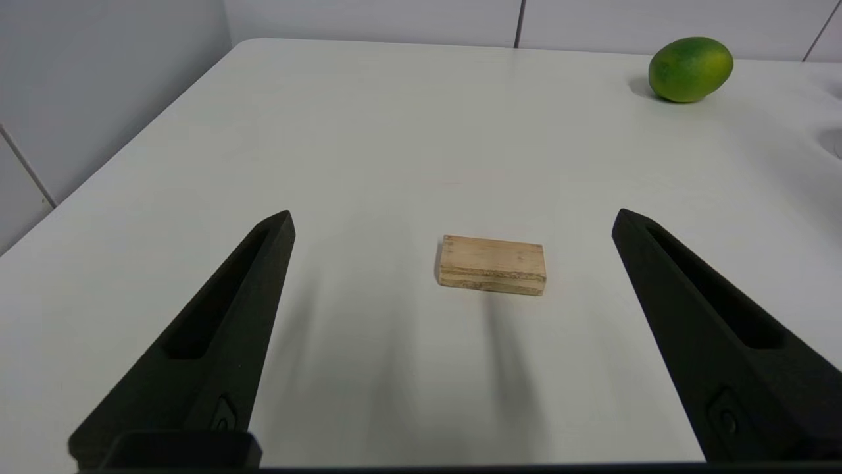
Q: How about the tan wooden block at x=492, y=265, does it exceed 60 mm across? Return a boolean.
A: false
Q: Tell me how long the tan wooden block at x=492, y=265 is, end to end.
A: 59 mm
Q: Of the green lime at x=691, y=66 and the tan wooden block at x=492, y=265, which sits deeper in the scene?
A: the green lime
